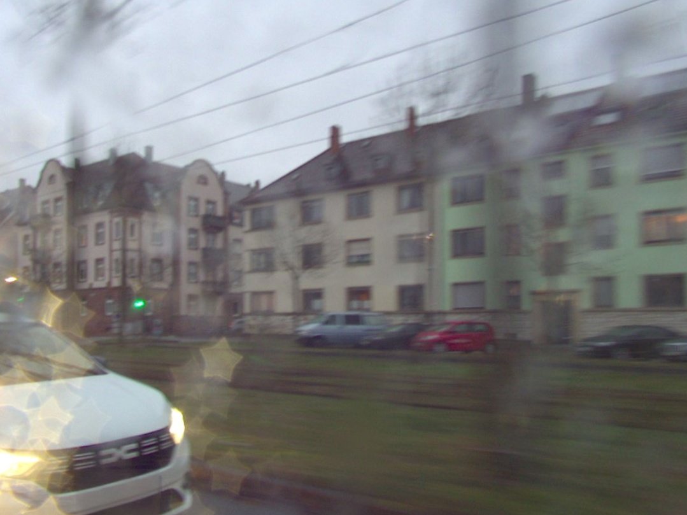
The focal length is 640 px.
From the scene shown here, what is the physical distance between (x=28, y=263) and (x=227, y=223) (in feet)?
73.5

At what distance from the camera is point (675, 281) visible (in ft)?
126

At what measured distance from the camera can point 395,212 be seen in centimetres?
4212

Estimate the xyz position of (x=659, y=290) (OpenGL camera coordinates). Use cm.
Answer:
(1745, -190, -3881)

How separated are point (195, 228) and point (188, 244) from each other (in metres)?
2.02

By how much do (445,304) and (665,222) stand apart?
39.0ft

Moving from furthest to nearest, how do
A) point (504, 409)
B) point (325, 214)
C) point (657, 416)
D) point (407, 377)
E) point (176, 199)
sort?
point (176, 199) → point (325, 214) → point (407, 377) → point (504, 409) → point (657, 416)

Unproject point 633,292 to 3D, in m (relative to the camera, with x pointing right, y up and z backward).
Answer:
(14.37, -1.80, -34.59)

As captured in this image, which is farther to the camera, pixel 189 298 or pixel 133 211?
pixel 189 298

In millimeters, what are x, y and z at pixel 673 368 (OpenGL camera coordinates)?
(10176, -3413, -21513)

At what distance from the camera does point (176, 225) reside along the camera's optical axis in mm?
62283

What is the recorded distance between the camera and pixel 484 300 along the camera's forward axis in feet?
126

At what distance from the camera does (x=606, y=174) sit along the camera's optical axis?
3552 cm

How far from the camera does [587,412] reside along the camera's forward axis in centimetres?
880

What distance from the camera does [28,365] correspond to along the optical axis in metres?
4.61

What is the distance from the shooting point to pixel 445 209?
40.3 metres

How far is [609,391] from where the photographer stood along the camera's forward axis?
11595mm

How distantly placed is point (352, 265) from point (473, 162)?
32.9 ft

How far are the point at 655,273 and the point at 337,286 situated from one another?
18.5m

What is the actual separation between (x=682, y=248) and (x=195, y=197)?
1762 inches

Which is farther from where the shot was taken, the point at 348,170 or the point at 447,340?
the point at 348,170

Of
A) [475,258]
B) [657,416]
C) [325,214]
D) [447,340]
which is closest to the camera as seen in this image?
[657,416]

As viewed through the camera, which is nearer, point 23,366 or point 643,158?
point 23,366
